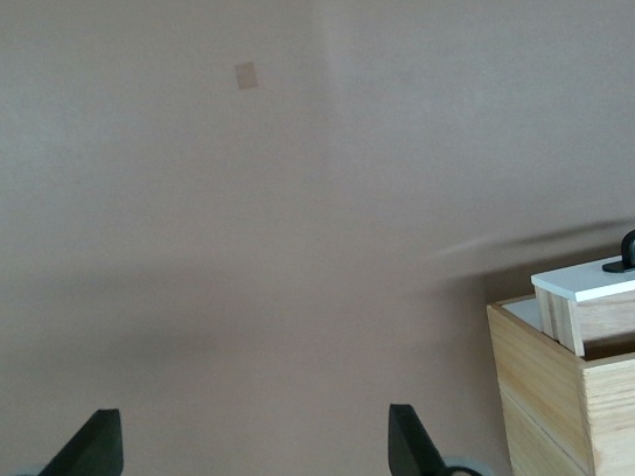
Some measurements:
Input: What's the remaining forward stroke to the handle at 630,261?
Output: Something like 264 mm.
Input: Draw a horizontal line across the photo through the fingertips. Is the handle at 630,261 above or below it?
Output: In the photo, the handle at 630,261 is above the fingertips.
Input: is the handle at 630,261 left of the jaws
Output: no
